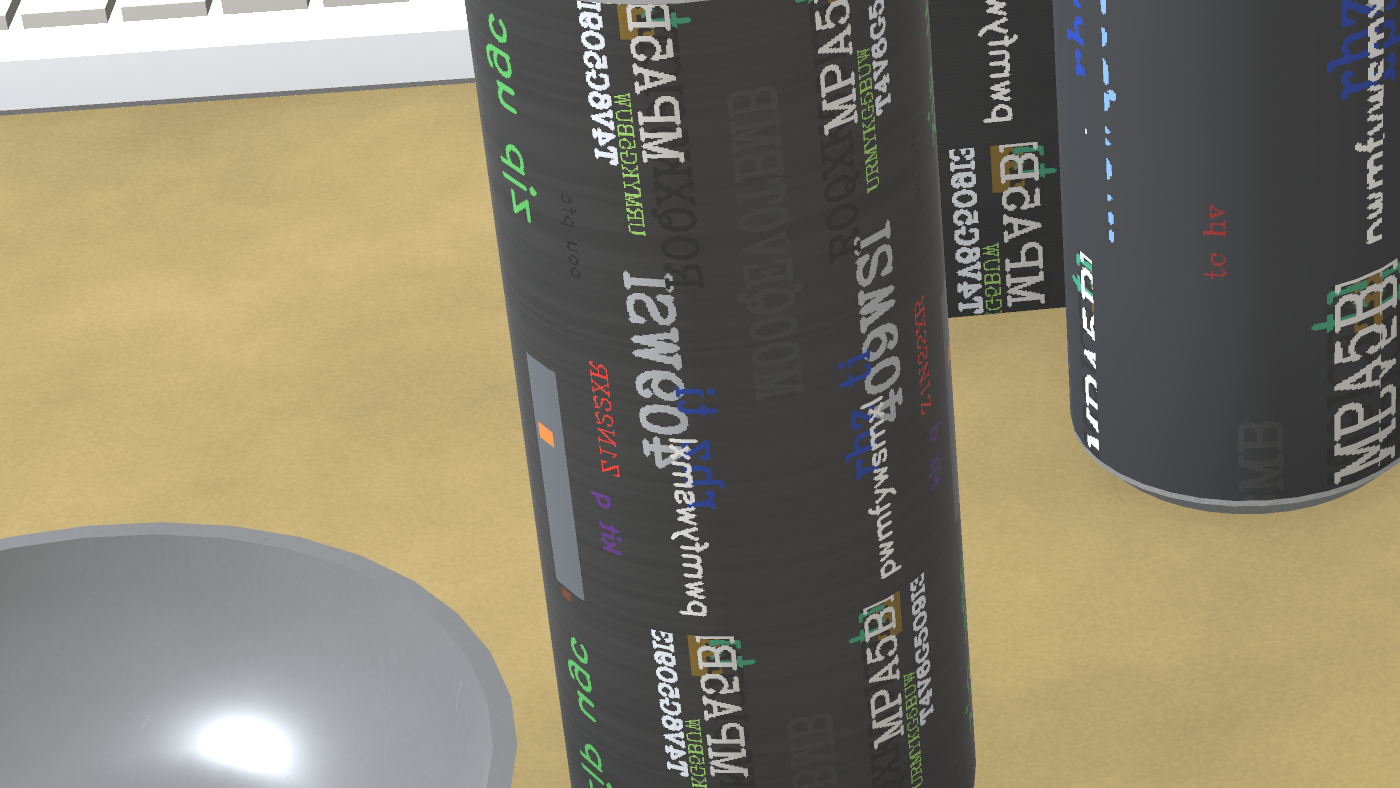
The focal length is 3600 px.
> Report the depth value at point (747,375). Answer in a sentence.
The camera is 41.1cm from point (747,375).
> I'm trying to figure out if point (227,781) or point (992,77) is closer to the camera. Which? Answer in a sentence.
I'd say point (227,781).
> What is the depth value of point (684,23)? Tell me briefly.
38.8cm or so.
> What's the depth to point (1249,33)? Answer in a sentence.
It's roughly 48.0cm from the lens.
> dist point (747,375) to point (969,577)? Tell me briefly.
Roughly 11.5cm.
